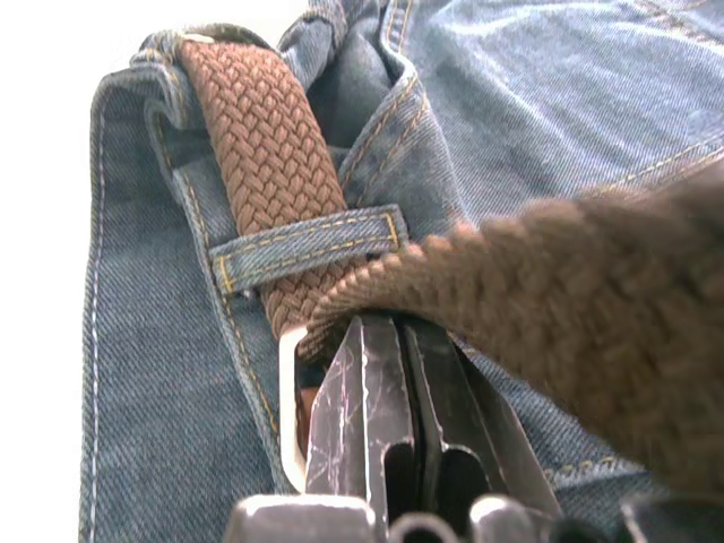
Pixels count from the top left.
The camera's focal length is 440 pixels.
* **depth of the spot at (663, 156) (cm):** 14.6
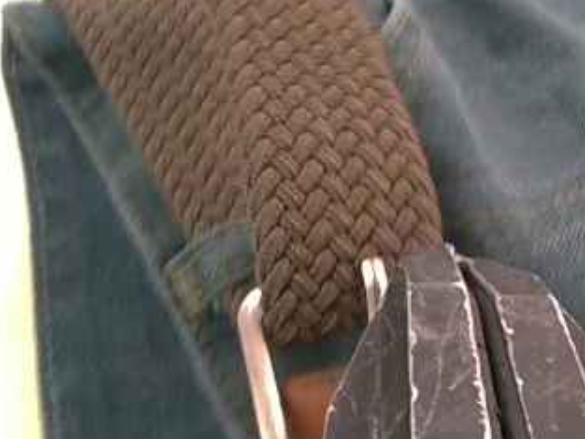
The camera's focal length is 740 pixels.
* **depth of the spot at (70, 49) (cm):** 17.7
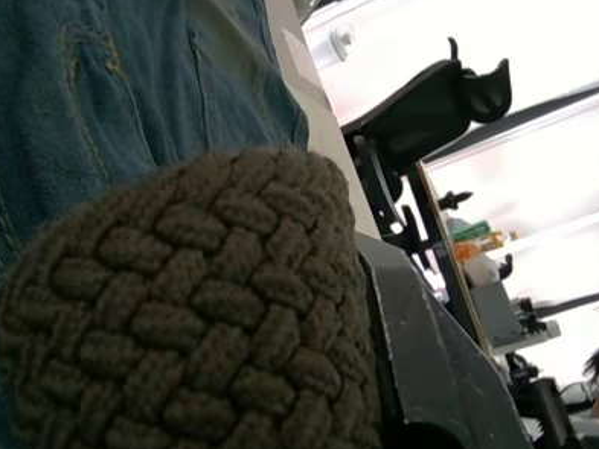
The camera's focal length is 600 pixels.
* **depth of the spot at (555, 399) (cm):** 30.2
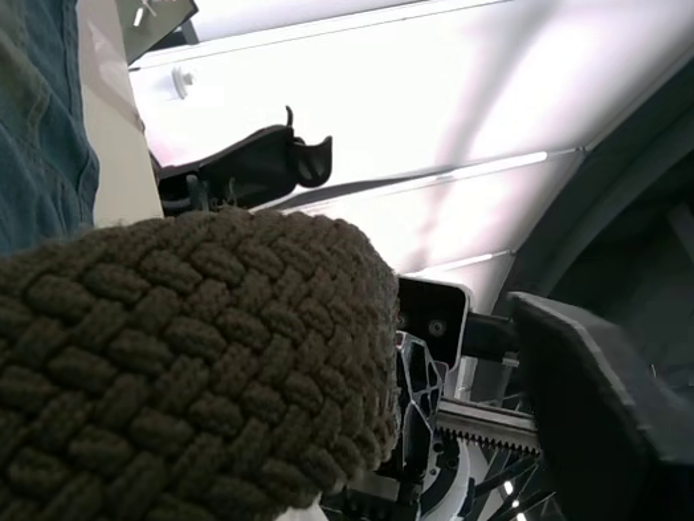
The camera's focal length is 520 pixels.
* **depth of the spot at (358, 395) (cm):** 6.8
